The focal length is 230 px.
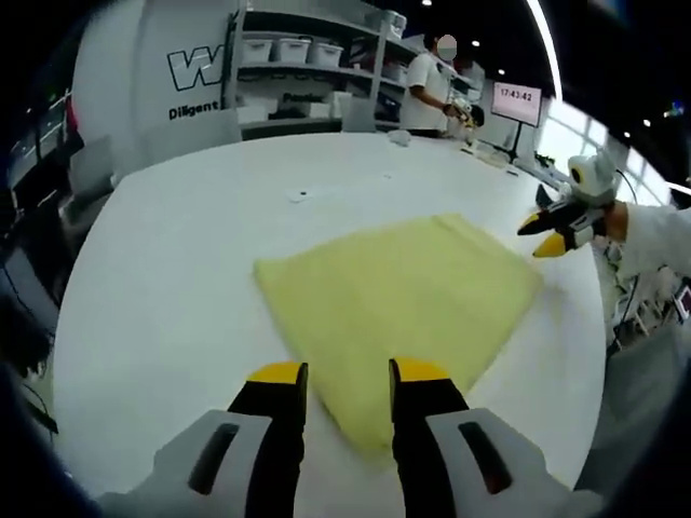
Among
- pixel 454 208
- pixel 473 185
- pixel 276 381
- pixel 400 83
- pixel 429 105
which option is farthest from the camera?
pixel 400 83

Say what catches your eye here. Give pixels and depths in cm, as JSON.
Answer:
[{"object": "white shirt", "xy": [432, 91], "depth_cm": 119.1}, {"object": "lit screen", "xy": [517, 104], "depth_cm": 120.5}]

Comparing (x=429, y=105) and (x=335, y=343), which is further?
(x=429, y=105)

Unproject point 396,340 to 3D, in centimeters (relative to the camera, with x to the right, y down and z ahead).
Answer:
(4.0, 7.1, 18.6)

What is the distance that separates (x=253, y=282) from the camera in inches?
8.83

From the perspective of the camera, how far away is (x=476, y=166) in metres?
0.87

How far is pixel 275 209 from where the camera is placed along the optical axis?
342 millimetres

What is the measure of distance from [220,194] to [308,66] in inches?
74.97

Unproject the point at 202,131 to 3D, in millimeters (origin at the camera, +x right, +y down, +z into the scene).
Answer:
(-602, -520, 679)

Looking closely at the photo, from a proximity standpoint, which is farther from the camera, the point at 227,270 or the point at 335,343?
the point at 227,270

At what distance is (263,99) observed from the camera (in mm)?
1678

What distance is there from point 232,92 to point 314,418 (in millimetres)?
2045

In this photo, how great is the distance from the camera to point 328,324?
19.3cm

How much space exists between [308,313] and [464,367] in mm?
151

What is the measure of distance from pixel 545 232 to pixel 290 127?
2.56 meters

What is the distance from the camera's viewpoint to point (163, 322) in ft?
0.54

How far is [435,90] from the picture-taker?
1.19 metres

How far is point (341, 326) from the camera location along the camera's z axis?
19.3 cm
